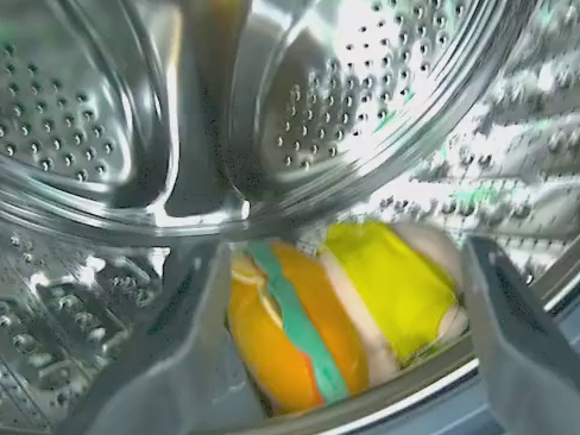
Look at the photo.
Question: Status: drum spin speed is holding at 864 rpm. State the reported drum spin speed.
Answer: 864 rpm

Question: how far between the yellow plush at (x=393, y=284) and the orange burger plush at (x=287, y=338)
Measure in inches. Leave out the unit.
Answer: 2.9

Question: Check whether pixel (x=404, y=427) lies at a greater depth than pixel (x=418, y=251).
Answer: no

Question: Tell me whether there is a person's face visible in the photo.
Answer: No, there is no person's face visible.

Question: Compute the depth of the orange burger plush at (x=287, y=338) in camera coordinates. Measure in inches. Leave out the unit.
Answer: 13.1

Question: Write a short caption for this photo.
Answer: Colorful soft items in a metal drum

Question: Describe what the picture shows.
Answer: An orange item with a teal stripe and a bright yellow and pale item lie at the bottom of a shiny perforated metal drum, between two grey gripper fingers.

Question: So which is further, pixel (x=426, y=430) or pixel (x=433, y=314)?
Answer: pixel (x=433, y=314)

